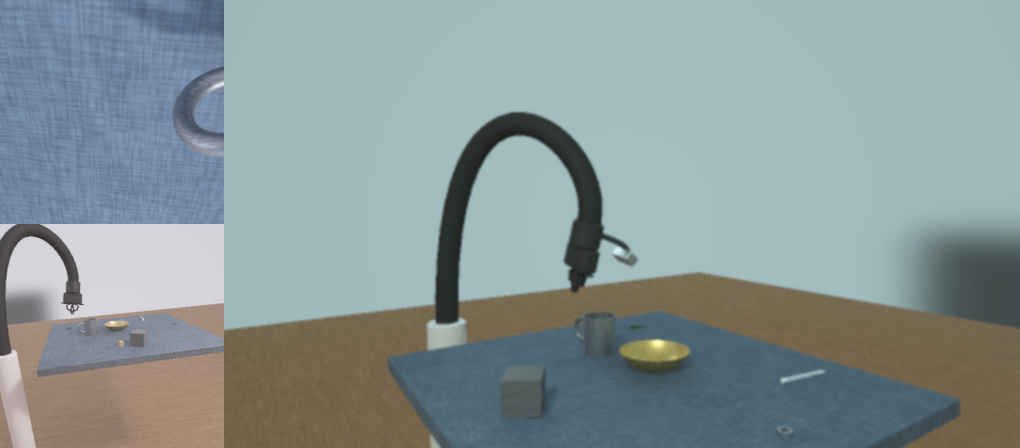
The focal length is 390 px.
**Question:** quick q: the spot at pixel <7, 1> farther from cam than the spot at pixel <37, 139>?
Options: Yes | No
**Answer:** No

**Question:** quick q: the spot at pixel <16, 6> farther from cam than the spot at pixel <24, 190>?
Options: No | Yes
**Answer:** No

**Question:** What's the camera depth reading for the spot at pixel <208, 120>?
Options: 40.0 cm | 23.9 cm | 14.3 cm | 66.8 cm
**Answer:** 23.9 cm

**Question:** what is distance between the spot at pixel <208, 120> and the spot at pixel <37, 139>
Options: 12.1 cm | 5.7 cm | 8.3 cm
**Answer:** 12.1 cm

